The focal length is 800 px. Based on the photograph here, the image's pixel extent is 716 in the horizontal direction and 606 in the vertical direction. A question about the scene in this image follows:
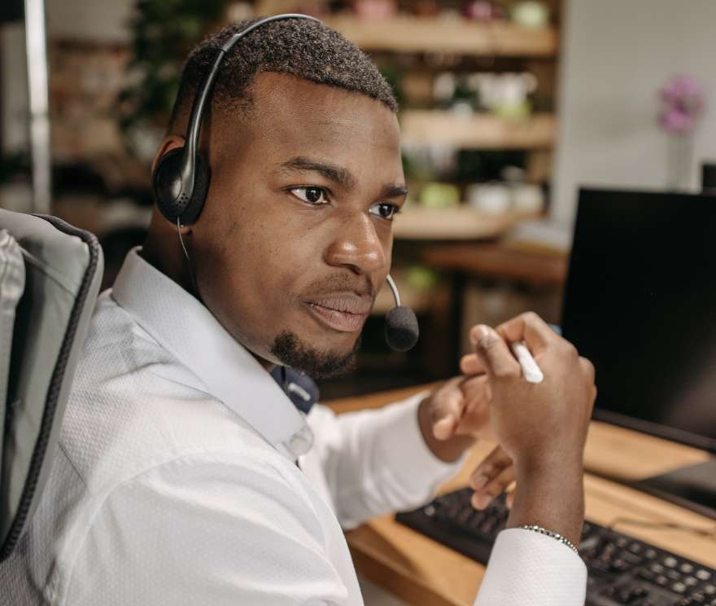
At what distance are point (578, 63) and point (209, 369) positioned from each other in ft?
11.4

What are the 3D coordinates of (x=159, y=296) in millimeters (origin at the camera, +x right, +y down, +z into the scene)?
(-202, -7, 812)

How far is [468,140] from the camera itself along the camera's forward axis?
3797mm

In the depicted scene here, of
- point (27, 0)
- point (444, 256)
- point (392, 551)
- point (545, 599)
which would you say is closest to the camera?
point (545, 599)

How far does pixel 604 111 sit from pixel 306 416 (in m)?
3.18

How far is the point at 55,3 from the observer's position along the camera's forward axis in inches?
231

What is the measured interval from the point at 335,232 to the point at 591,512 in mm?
580

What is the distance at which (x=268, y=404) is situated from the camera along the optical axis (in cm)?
85

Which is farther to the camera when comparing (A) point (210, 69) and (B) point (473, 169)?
(B) point (473, 169)

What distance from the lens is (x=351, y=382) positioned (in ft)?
13.2

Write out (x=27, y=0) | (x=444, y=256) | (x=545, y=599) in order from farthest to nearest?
(x=444, y=256) → (x=27, y=0) → (x=545, y=599)

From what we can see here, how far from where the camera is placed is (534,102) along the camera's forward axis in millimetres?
4016

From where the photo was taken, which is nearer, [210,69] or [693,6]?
[210,69]

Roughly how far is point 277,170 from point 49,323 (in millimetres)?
297

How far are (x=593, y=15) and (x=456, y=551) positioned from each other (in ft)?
11.0

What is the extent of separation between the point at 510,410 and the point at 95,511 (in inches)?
17.9

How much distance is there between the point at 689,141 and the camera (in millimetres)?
3441

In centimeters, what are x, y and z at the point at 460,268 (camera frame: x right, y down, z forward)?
(43, -15, 339)

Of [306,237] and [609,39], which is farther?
[609,39]

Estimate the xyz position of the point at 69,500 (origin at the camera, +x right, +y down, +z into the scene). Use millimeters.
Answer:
(-231, 158, 637)

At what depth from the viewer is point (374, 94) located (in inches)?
33.1

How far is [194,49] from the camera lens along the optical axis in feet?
3.12

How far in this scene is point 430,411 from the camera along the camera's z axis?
1164 mm
